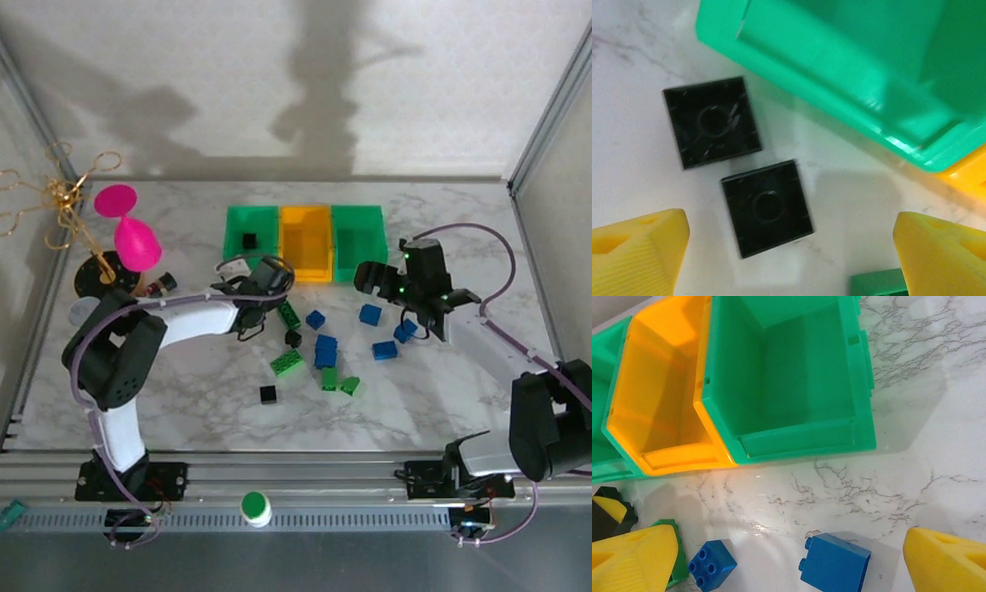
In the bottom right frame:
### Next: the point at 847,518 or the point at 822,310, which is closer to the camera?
the point at 847,518

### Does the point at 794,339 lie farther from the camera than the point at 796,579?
yes

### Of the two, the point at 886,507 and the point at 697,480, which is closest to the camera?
the point at 886,507

